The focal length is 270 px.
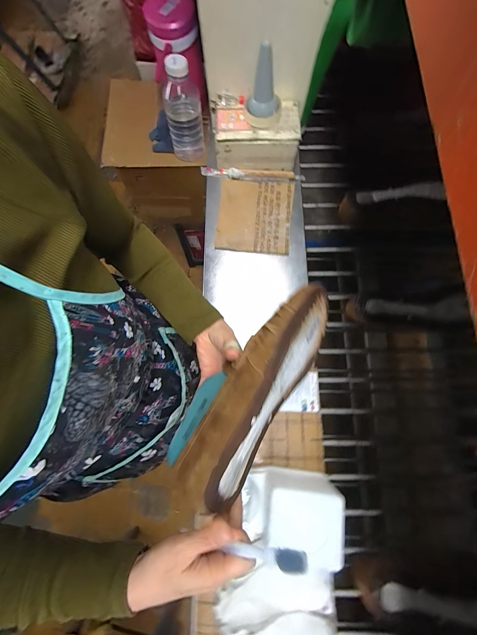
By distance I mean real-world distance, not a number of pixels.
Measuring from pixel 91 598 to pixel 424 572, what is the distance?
562 mm

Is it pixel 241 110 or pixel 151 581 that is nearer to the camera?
pixel 151 581

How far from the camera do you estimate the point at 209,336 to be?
384 millimetres

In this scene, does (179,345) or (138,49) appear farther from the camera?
(138,49)

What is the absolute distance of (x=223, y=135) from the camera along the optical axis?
602mm

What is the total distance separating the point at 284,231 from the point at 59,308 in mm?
538

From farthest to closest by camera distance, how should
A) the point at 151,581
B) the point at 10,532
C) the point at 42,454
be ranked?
1. the point at 10,532
2. the point at 151,581
3. the point at 42,454

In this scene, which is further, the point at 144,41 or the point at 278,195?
the point at 144,41

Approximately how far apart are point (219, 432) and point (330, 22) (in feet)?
2.416

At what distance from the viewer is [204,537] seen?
24.4 cm

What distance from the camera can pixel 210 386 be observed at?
1.151 feet

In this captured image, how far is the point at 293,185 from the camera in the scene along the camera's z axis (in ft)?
2.184

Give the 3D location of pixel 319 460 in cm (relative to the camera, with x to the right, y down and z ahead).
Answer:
(15.2, 26.9, 50.0)

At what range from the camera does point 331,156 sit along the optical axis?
0.758 meters

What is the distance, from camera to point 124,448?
0.351 meters

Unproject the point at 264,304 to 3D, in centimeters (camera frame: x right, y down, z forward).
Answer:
(6.3, -3.2, 65.0)

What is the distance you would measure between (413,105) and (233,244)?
0.620 meters

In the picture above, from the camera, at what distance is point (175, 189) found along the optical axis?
88.0cm

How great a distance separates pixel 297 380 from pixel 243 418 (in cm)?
9.3

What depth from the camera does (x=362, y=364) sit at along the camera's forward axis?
866 mm

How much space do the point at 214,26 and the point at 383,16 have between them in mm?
334

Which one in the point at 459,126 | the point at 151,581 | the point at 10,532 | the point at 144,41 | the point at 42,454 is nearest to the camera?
the point at 42,454

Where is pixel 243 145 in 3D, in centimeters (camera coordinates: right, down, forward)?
(1.1, -39.5, 61.0)
